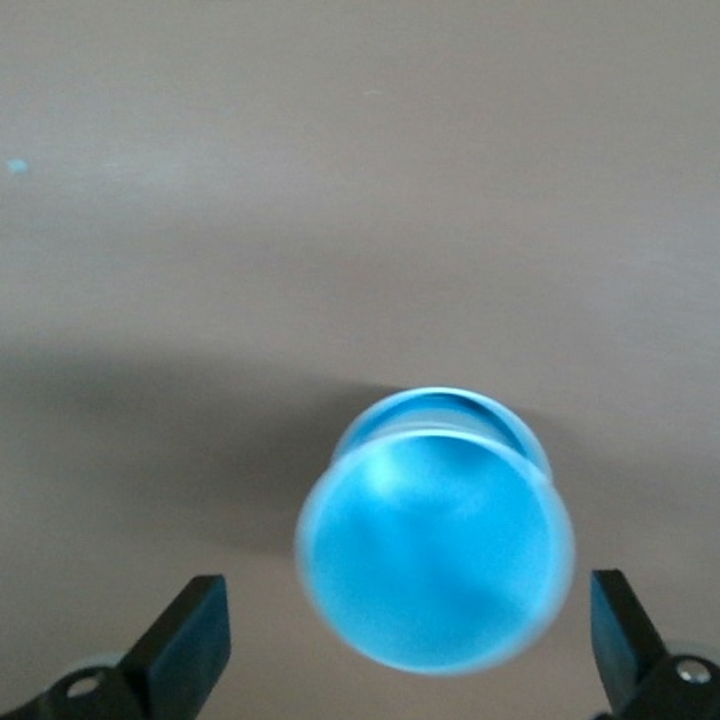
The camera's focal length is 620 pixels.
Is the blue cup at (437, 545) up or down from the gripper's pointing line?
down
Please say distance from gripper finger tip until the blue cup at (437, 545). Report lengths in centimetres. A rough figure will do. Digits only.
12
